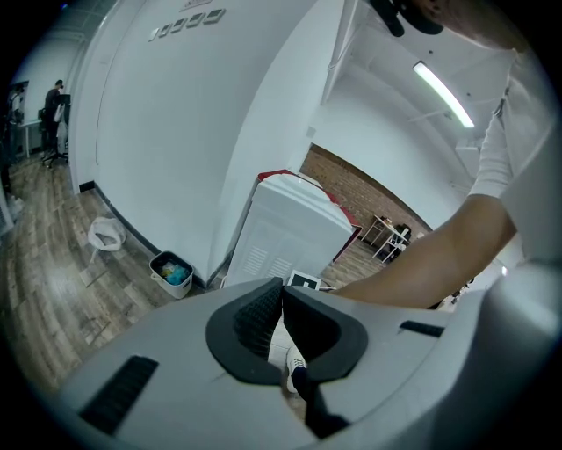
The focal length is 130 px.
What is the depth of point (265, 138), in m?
0.617
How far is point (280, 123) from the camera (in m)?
0.704
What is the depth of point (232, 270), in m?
0.452
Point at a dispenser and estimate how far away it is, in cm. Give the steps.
Position in the image: (293, 229)
Endpoints: (243, 224), (342, 252)
Apparent span = sqrt((342 - 243)^2 + (252 - 224)^2) = 103 px
Actual span: about 29.0 cm
Distance = focal length * actual span / apparent span = 130 * 29.0 / 103 = 36.6 cm
